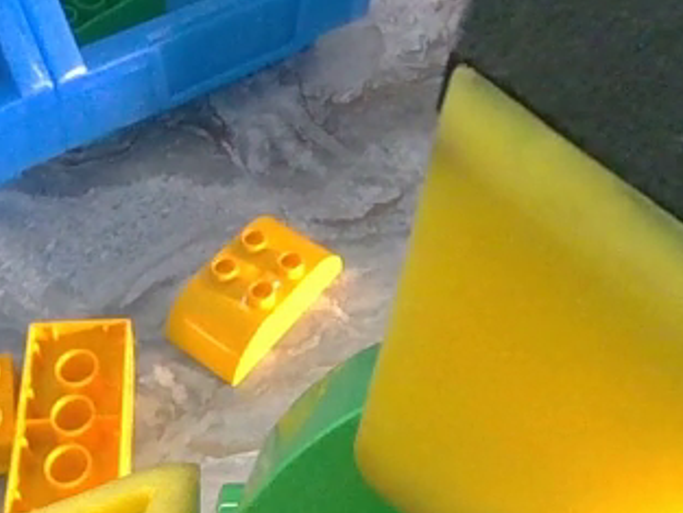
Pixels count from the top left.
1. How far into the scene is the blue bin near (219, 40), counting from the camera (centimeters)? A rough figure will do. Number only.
34
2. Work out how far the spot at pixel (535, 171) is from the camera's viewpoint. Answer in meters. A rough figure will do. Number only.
0.05
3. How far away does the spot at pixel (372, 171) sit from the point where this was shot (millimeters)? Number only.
361
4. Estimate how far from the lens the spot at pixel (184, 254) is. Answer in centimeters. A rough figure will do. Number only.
33
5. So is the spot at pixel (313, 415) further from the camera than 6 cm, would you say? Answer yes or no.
yes
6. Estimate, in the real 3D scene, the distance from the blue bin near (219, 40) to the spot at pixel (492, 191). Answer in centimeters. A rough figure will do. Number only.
30
